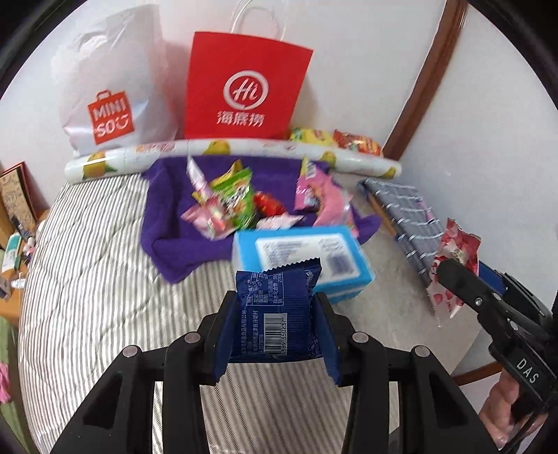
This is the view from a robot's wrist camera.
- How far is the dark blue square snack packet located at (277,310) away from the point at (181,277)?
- 7.0 in.
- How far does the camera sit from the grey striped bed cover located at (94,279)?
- 8.1 in.
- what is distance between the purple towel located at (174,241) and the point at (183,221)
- 2.8 in.
